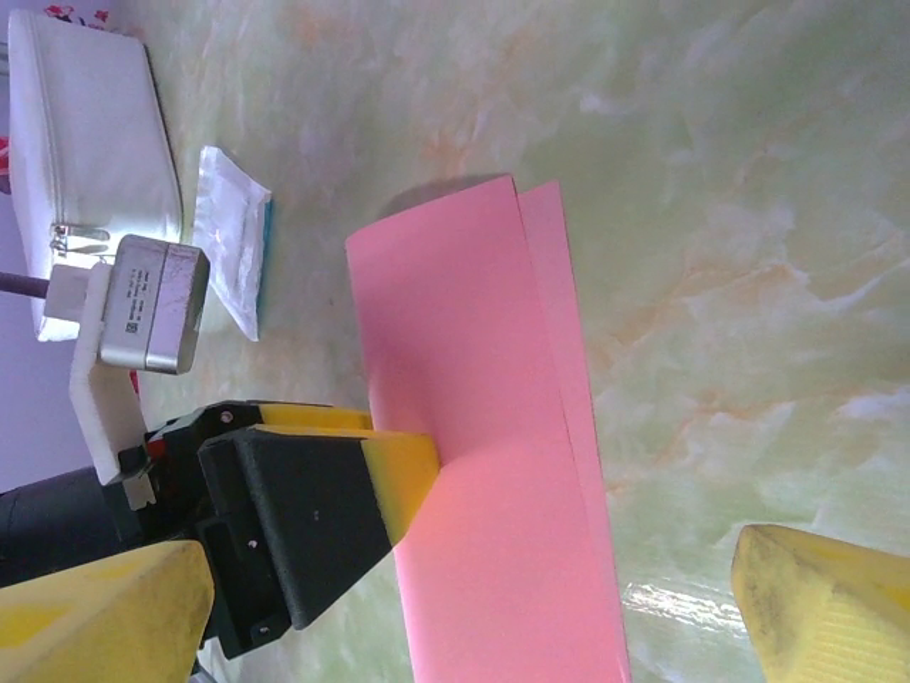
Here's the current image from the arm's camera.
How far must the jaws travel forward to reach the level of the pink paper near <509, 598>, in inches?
3.0 in.
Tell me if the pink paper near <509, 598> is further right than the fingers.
yes
